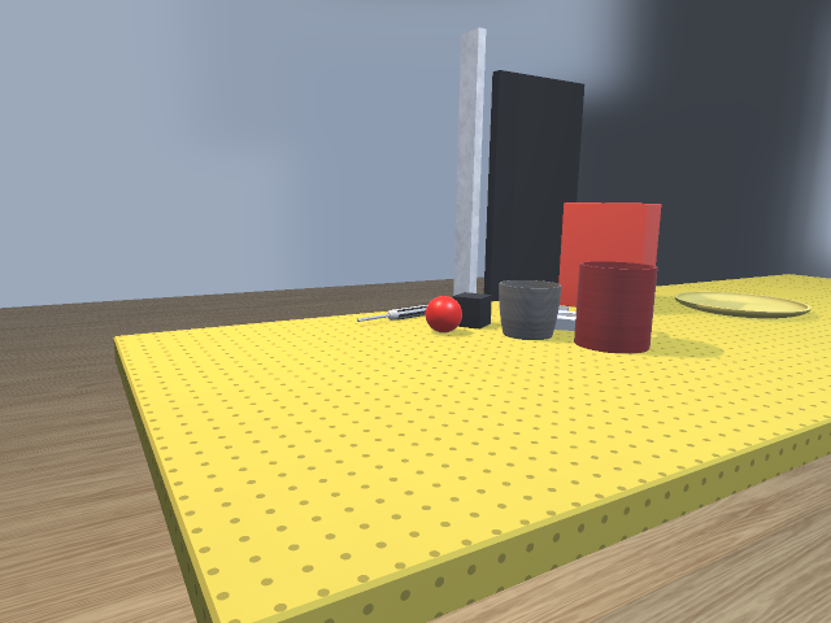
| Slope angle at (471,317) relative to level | 90° |
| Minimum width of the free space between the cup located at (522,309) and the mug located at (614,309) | 2 centimetres |
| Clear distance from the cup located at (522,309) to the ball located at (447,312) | 4 centimetres |
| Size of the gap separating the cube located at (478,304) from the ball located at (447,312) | 2 centimetres |
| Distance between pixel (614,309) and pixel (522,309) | 10 centimetres |
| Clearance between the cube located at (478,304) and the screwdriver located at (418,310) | 5 centimetres |
